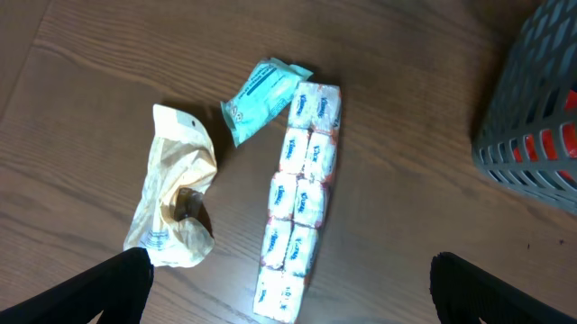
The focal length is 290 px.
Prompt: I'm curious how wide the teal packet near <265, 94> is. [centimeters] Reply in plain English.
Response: The true width of the teal packet near <265, 94> is 5.6 centimeters.

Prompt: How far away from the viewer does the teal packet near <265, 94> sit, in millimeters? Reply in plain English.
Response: Looking through the camera, the teal packet near <265, 94> is about 368 millimeters away.

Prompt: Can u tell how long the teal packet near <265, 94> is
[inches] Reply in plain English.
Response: The longest visible dimension of the teal packet near <265, 94> is 4.4 inches.

